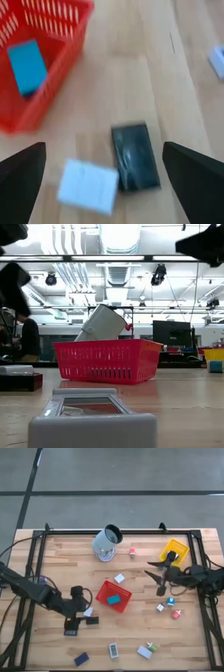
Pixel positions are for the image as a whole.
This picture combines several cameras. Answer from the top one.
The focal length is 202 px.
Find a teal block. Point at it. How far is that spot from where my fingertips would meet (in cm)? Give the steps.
Where the fingertips would meet: at (105, 148), depth ≈ 11.0 cm
Teal block: at (27, 66), depth ≈ 21.8 cm
Ahead = object depth − fingertip depth = 21.8 − 11.0 = 10.8 cm
Right of the fingertips ≈ -7.4 cm
Down from the fingertips ≈ -7.1 cm
Total distance = √(ahead² + right² + down²) = √(10.8² + (-7.4)² + (-7.1)²) = 14.9 cm
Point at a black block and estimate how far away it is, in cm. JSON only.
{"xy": [134, 157], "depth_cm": 18.0}
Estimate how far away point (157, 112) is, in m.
0.214
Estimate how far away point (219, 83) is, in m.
0.223
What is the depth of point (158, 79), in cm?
22.7
